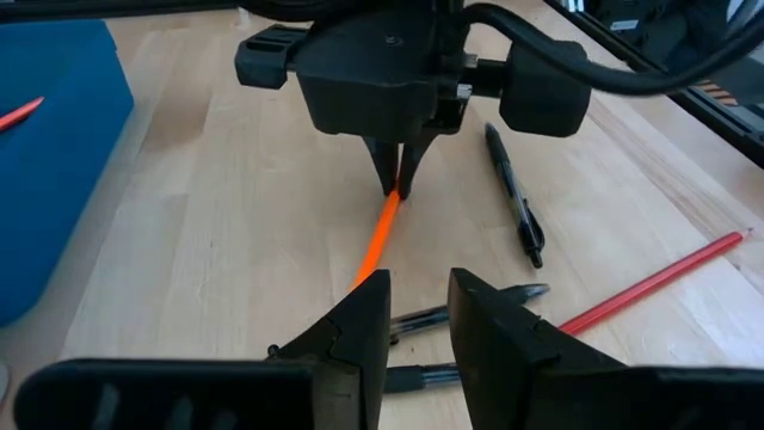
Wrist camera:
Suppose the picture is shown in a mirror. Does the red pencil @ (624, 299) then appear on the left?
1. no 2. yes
2

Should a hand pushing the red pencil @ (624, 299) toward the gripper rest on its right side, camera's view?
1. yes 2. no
1

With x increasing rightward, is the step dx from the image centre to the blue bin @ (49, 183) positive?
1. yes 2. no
2

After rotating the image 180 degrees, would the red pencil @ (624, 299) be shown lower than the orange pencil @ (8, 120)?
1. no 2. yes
1

